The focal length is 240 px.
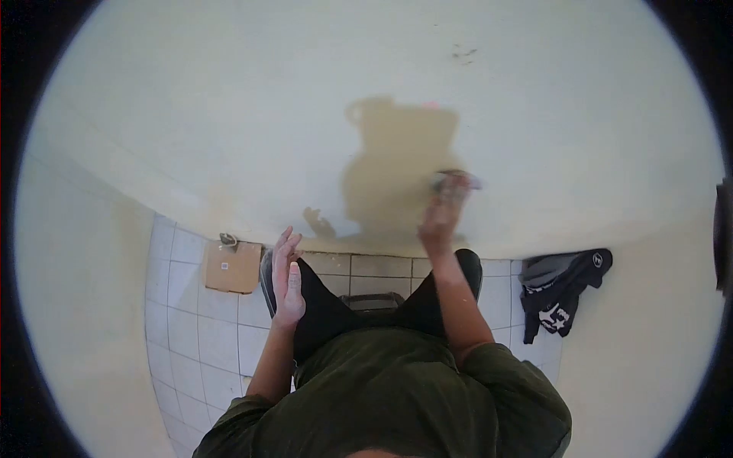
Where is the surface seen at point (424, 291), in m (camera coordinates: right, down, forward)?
(0.156, 0.166, 0.690)

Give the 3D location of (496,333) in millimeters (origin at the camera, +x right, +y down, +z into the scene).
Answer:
(706, 549, 1119)

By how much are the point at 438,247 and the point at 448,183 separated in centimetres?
13.2

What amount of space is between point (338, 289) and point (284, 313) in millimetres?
757

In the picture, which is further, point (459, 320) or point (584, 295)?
point (584, 295)

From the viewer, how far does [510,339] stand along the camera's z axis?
1.056 metres

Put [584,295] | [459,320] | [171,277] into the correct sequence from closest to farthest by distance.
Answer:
[459,320], [584,295], [171,277]

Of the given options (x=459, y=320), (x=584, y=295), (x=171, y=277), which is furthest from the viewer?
(x=171, y=277)

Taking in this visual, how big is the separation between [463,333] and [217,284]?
1120mm

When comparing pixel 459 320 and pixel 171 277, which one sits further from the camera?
pixel 171 277

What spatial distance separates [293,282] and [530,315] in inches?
48.47

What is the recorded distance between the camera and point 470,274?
0.713 meters

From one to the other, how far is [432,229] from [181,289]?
1.356 m

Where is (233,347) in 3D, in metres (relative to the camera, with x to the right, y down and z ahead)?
(-0.714, 0.570, 0.952)

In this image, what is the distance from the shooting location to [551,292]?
0.924 meters

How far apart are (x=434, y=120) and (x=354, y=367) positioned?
0.369m

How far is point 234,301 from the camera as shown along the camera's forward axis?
1.013 metres

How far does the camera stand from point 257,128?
1663mm

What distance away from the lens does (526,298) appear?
1023 millimetres

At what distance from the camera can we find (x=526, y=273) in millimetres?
1080

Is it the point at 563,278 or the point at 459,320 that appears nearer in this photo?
the point at 459,320

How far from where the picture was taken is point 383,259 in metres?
1.134

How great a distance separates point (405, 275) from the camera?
3.733 ft
